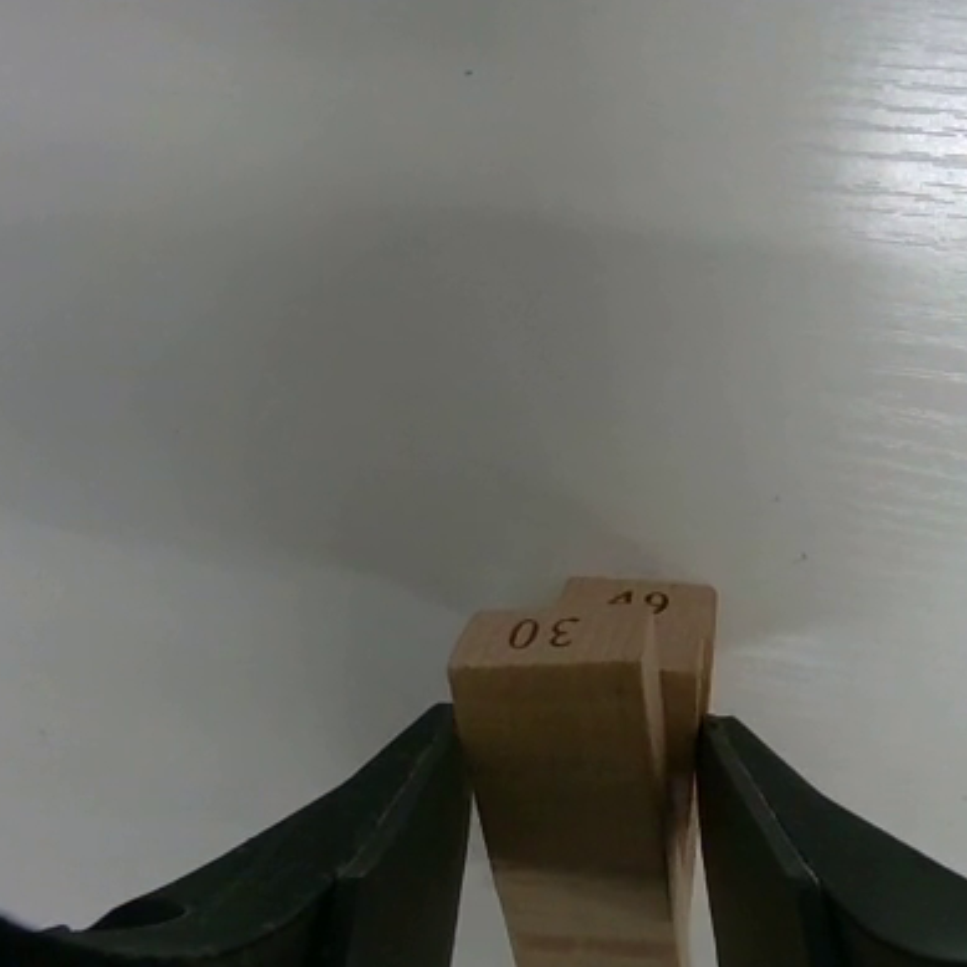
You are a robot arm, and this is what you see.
<question>Please find the distance between the block located at 585,816 and the gripper's fingertips.
1) 0.101 m 2) 0.037 m 3) 0.022 m 4) 0.061 m</question>
<answer>3</answer>
